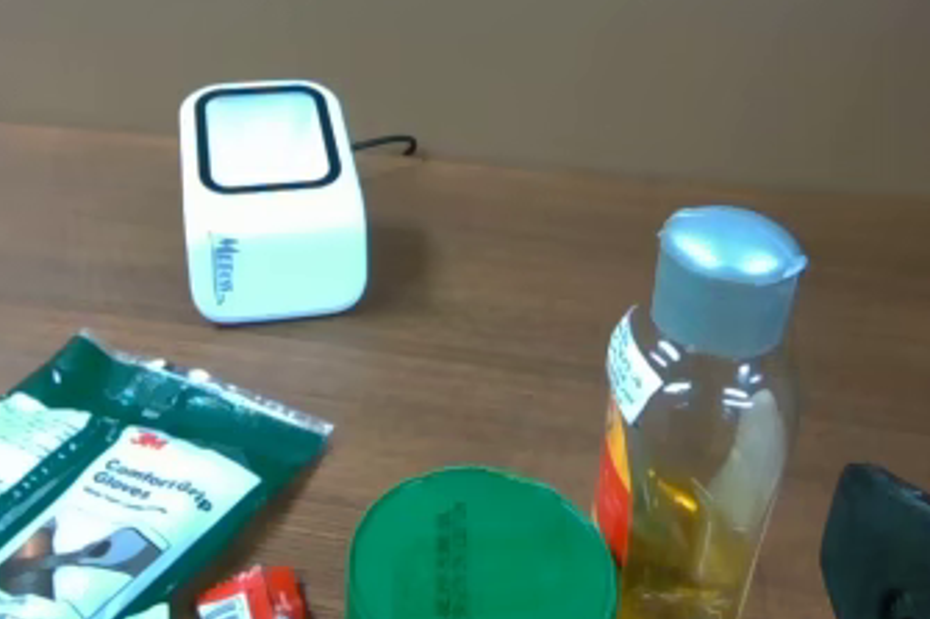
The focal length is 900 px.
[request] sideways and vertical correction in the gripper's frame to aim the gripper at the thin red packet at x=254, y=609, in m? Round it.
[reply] It's 0.05m to the left and 0.18m down.
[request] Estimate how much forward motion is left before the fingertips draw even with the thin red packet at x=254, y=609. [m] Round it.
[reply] Close to 0.13m.
